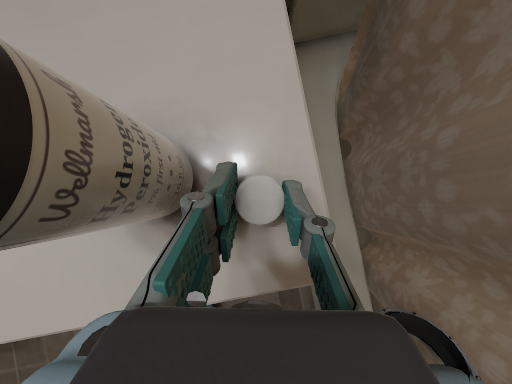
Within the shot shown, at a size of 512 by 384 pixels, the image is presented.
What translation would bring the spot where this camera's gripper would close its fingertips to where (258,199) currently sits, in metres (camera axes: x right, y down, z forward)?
(-0.001, -0.003, 0.000)

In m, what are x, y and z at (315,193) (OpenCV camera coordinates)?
(0.049, 0.001, 0.169)

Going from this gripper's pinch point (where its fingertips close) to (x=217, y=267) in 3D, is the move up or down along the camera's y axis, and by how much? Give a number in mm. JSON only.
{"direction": "down", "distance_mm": 33}

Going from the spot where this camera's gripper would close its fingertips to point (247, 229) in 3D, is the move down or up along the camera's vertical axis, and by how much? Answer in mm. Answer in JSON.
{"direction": "down", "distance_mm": 23}

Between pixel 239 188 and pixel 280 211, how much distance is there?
0.100 ft

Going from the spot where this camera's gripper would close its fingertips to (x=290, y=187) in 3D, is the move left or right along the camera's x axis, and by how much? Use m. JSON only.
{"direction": "right", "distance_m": 0.020}

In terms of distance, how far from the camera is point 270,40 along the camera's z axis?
0.17 metres

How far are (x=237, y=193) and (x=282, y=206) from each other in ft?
0.10

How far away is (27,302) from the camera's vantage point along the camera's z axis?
6.81 inches

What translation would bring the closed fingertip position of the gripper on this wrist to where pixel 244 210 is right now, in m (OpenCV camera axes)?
(-0.010, 0.004, 0.000)

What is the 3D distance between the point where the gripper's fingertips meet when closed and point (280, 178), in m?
0.05

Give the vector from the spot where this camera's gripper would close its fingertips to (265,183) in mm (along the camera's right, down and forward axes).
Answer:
(4, -13, 0)

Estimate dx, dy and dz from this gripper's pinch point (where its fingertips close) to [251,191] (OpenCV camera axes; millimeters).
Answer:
(-5, -8, 0)

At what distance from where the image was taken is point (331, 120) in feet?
1.81

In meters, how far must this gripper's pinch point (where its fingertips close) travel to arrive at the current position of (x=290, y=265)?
0.07

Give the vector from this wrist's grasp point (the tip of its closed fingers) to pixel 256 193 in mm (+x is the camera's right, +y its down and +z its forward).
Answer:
(-2, -7, 0)

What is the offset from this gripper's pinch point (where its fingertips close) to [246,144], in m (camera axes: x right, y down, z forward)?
(-0.010, -0.048, 0.039)

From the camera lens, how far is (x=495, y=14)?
0.20 m

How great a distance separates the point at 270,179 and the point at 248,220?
0.099 feet

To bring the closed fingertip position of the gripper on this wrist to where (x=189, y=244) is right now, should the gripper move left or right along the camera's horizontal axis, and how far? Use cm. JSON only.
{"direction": "left", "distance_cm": 2.5}
